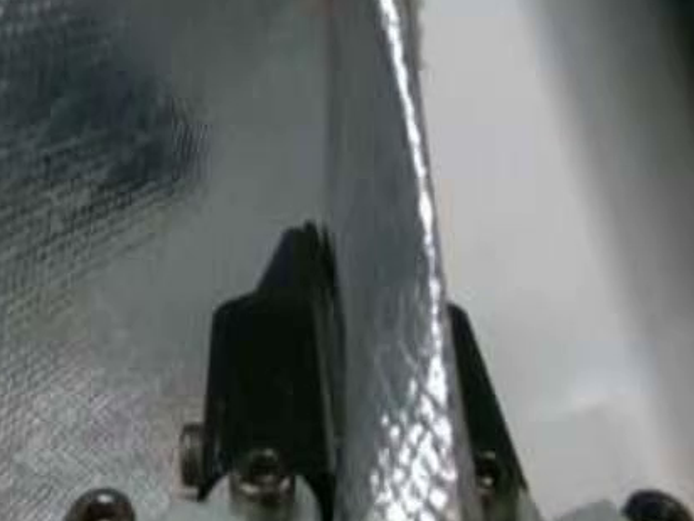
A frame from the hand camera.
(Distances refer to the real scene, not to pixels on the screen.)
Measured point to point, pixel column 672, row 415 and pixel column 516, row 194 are 10 inches apart.
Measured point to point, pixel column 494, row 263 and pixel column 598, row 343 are 5 inches apart.
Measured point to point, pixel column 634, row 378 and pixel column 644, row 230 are 5 inches apart.
